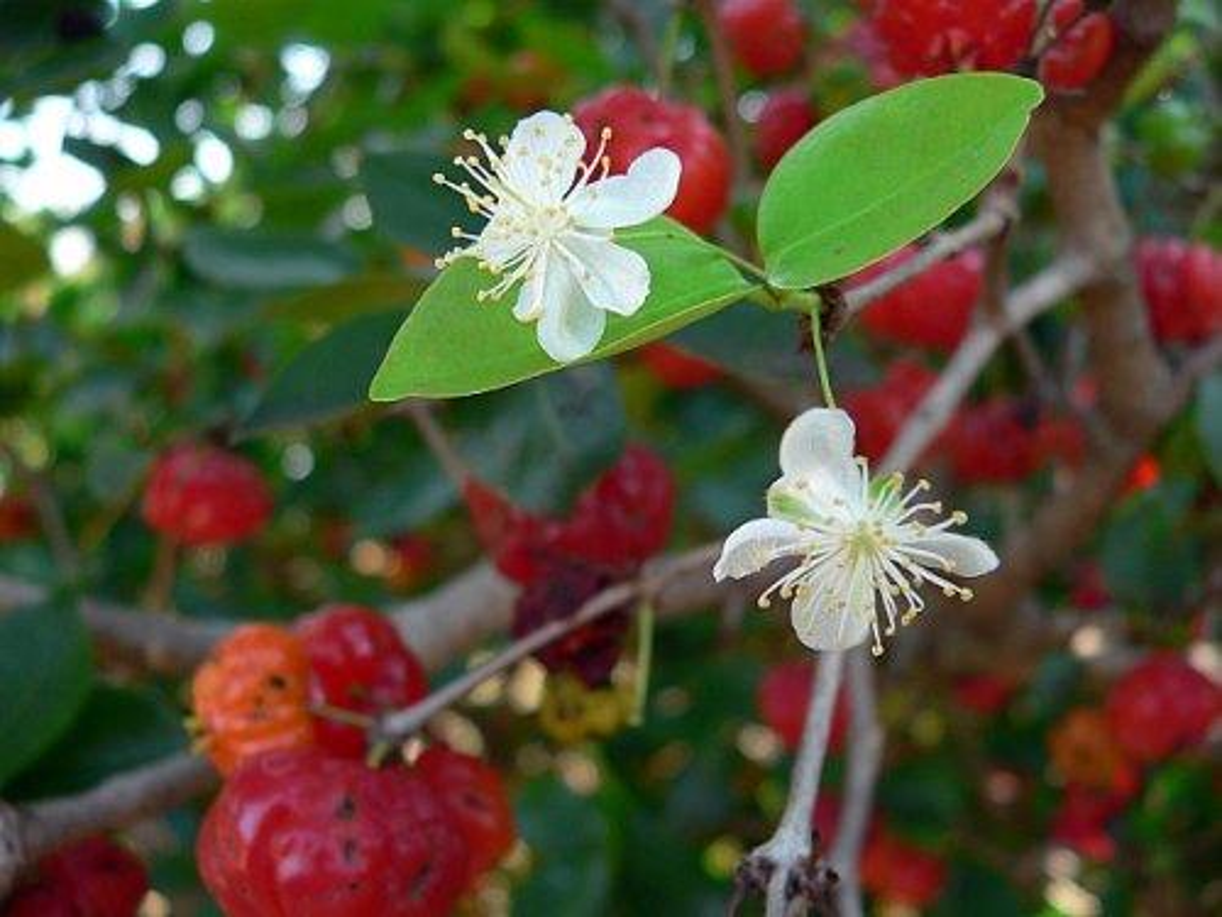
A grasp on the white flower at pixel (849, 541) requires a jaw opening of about 2.3 centimetres.
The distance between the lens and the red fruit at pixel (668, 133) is 29.6 centimetres.
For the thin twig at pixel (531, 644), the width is 0.2 centimetres.
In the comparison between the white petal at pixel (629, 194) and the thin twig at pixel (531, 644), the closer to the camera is the white petal.
